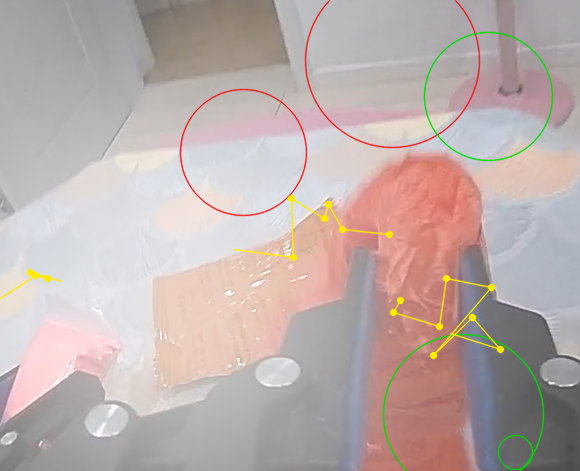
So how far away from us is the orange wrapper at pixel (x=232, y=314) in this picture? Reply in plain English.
The orange wrapper at pixel (x=232, y=314) has a depth from the camera of 26.7 cm.
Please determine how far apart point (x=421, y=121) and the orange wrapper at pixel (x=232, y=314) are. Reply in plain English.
Between point (x=421, y=121) and the orange wrapper at pixel (x=232, y=314), the distance is 17.2 cm.
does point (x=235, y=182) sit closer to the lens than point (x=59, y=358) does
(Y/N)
N
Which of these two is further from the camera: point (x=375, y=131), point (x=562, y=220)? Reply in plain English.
Comparing point (x=375, y=131) with point (x=562, y=220), the object at greater depth is point (x=375, y=131).
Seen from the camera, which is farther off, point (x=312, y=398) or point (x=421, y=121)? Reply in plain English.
Of point (x=312, y=398) and point (x=421, y=121), the one with the larger depth is point (x=421, y=121).
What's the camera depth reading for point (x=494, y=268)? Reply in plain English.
From the viewpoint of this photo, point (x=494, y=268) is 24.6 cm away.
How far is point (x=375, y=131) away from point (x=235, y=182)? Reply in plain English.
The estimated distance from point (x=235, y=182) to point (x=375, y=131) is 9.5 cm.
